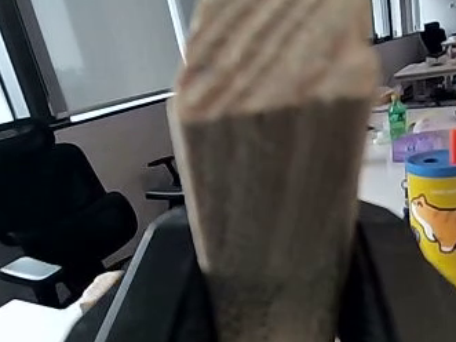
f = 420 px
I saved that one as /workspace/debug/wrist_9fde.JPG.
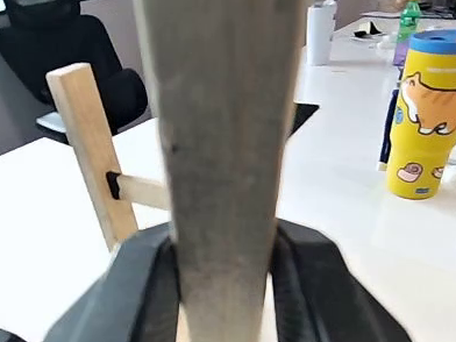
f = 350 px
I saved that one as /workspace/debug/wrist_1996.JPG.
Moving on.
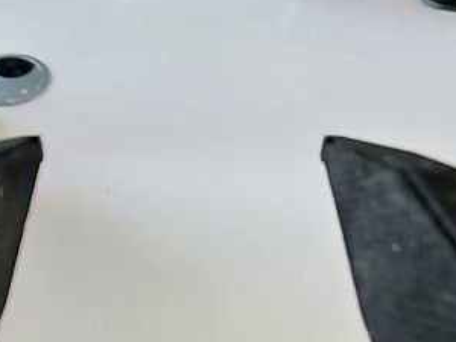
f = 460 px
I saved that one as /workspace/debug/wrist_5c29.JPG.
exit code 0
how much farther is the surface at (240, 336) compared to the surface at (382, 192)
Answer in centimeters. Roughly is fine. ~14 cm
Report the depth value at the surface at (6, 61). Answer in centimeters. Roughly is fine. ~33 cm
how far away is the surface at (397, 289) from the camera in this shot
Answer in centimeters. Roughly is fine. ~8 cm
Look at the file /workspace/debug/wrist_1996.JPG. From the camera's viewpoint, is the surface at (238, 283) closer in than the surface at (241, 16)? nope
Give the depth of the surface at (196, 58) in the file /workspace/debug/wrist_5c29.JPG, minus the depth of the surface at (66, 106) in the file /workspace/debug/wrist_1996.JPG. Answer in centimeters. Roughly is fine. 7 cm
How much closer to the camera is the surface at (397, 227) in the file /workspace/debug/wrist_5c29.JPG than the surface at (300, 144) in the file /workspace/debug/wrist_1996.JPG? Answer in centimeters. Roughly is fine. 64 cm
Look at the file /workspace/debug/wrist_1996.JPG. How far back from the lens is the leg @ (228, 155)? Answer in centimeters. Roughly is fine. ~7 cm
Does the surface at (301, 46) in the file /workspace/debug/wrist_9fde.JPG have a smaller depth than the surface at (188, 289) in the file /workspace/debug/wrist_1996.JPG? yep
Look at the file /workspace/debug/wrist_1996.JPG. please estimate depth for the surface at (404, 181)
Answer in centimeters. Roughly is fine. ~51 cm
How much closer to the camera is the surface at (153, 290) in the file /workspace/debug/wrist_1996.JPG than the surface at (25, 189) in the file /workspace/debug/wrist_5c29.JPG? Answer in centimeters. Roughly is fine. 2 cm
